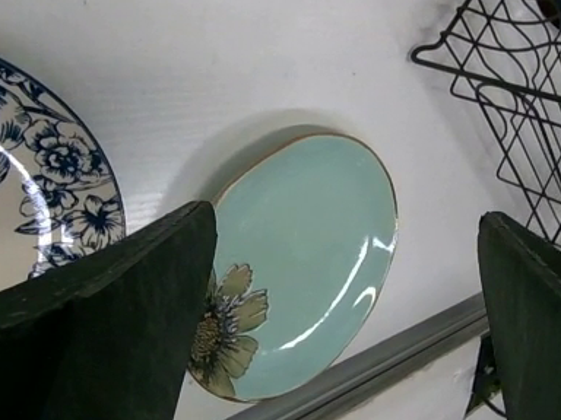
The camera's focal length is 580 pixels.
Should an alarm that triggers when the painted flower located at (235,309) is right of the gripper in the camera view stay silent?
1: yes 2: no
1
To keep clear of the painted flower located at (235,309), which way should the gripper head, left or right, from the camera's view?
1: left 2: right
2
